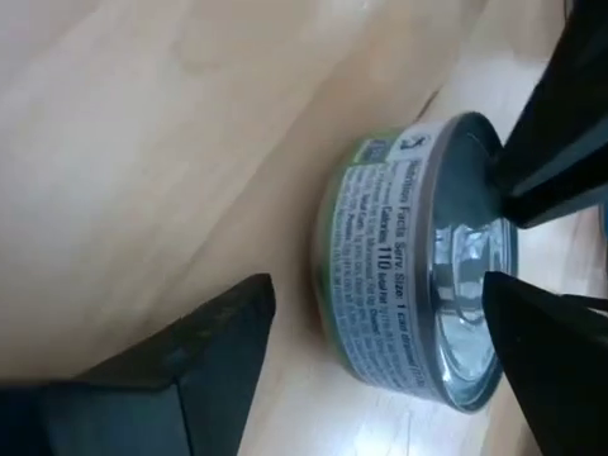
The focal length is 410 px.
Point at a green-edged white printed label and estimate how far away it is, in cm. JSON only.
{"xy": [374, 228], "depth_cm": 9.9}
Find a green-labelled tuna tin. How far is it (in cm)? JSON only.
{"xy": [413, 238], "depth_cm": 9.4}
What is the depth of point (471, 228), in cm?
11.4
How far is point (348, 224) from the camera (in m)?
0.103
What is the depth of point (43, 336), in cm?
6.8
